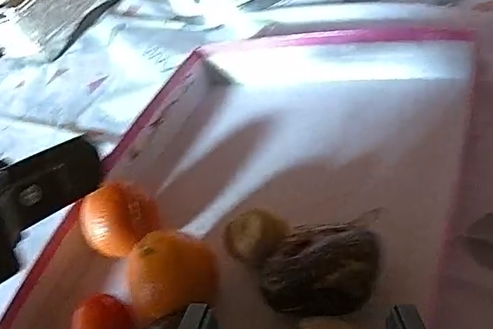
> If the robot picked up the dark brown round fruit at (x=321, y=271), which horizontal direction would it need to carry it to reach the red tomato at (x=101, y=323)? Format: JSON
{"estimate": "left"}
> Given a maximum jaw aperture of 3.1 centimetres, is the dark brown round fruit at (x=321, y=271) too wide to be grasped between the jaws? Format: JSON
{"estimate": true}
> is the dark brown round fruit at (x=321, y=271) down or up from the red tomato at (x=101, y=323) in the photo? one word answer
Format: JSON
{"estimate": "up"}
